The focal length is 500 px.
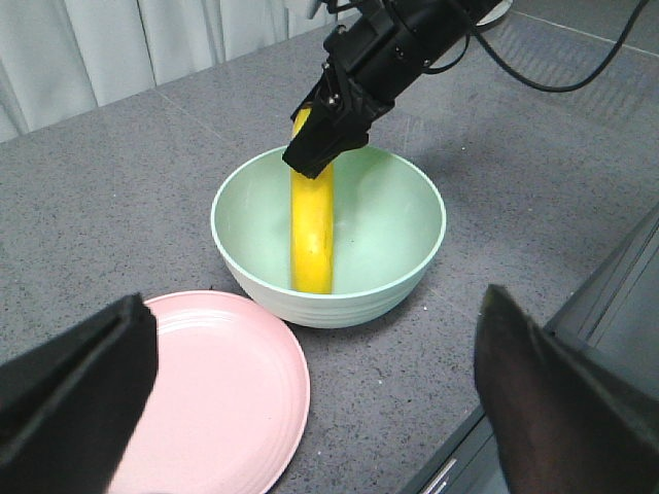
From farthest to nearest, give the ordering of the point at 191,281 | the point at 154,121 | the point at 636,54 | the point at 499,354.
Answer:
the point at 636,54 → the point at 154,121 → the point at 191,281 → the point at 499,354

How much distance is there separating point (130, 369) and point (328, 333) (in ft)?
1.185

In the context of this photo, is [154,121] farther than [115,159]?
Yes

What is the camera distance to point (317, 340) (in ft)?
1.440

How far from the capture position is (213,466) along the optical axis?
1.180 ft

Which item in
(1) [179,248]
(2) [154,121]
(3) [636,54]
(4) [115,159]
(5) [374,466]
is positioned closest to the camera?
(5) [374,466]

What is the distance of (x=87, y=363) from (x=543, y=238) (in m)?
0.526

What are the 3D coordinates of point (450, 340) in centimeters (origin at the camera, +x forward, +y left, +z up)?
(44.1, -10.5, -10.1)

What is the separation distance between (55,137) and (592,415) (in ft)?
2.391

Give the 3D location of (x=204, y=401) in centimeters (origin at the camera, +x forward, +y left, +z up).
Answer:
(39.5, 9.8, -13.8)

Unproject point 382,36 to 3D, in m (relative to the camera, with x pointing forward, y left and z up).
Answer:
(0.351, -0.036, 0.130)

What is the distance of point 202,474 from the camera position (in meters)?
0.356

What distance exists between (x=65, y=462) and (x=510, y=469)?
0.074m

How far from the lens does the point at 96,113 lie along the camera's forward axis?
710mm

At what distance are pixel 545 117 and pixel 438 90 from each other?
0.159 meters

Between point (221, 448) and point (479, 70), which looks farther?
point (479, 70)

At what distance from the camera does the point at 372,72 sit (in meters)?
0.365

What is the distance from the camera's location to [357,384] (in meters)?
0.410

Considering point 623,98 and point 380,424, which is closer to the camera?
point 380,424

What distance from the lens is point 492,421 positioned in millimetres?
100

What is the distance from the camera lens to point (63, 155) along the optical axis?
2.091 ft

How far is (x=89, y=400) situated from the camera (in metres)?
0.079

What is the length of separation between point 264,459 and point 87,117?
54.9 cm
